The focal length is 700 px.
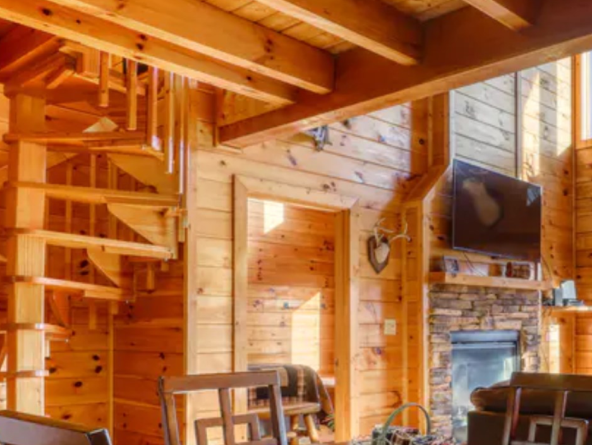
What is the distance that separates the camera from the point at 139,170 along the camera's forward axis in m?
4.49

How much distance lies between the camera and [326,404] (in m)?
4.85

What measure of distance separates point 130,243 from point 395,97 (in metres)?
1.72

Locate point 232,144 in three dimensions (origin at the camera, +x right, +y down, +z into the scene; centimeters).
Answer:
(-35, -46, 460)

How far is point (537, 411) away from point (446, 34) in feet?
5.38

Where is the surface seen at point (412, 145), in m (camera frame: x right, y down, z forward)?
(0.99, -0.64, 5.88)

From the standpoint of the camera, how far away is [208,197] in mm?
4687

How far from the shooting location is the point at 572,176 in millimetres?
7201

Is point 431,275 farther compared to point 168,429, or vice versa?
point 431,275

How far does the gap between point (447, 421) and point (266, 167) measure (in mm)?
2508

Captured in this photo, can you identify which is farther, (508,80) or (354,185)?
(508,80)

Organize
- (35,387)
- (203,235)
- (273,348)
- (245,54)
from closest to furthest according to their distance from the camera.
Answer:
(245,54) → (35,387) → (203,235) → (273,348)

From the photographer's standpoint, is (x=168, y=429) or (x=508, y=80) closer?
(x=168, y=429)

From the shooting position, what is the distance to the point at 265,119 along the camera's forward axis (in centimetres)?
420

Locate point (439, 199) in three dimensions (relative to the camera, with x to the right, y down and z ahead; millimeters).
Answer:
(1216, -203, 5843)

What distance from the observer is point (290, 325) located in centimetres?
677

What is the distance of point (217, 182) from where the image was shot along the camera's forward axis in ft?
15.5

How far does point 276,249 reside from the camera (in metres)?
6.74

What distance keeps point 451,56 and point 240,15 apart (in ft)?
3.02

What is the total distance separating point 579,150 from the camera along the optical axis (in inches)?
284

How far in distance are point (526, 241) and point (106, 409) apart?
149 inches

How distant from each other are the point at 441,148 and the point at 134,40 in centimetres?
316

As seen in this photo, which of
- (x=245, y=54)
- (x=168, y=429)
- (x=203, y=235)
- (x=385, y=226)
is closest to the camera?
(x=168, y=429)
